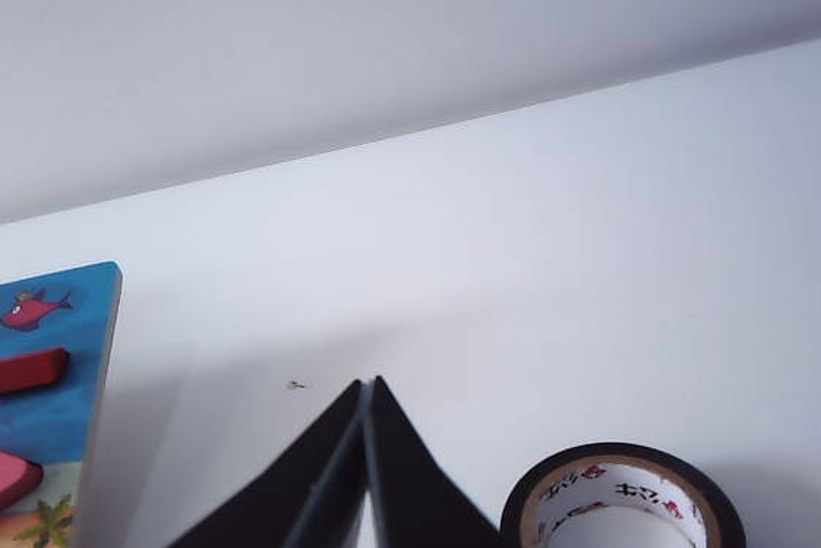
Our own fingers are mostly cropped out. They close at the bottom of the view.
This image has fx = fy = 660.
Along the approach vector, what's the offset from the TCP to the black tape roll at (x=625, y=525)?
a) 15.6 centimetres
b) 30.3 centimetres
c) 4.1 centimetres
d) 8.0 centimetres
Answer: d)
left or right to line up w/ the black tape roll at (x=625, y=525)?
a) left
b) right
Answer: b)
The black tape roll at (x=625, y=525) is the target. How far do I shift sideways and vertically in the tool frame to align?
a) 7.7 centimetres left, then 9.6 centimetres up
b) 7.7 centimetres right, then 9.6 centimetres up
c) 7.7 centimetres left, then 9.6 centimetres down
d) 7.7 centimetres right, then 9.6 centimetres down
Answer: d)
